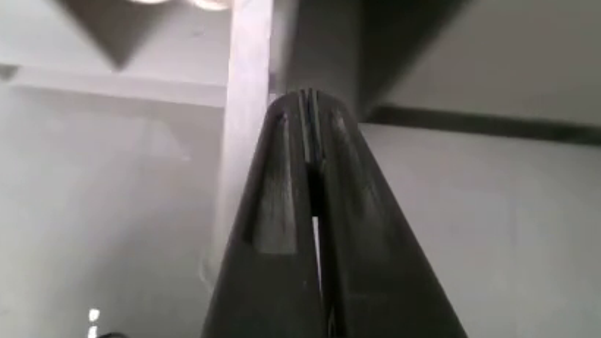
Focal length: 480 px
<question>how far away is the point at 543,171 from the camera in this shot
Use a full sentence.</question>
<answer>The distance from the camera to the point at 543,171 comes out to 41.5 in.</answer>
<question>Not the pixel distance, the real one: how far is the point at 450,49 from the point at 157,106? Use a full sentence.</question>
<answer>The point at 450,49 and the point at 157,106 sit about 25.5 in from each other.</answer>
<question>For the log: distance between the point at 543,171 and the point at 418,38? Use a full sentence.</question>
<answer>A string stretched from the point at 543,171 to the point at 418,38 would measure 24.1 in.</answer>
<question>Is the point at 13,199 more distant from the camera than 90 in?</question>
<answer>No.</answer>
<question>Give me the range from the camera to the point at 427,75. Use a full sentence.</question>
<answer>Looking through the camera, the point at 427,75 is about 26.1 in away.</answer>
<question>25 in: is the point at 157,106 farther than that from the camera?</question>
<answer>Yes.</answer>
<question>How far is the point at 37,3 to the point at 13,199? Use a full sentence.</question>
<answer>The estimated distance from the point at 13,199 to the point at 37,3 is 22.4 in.</answer>
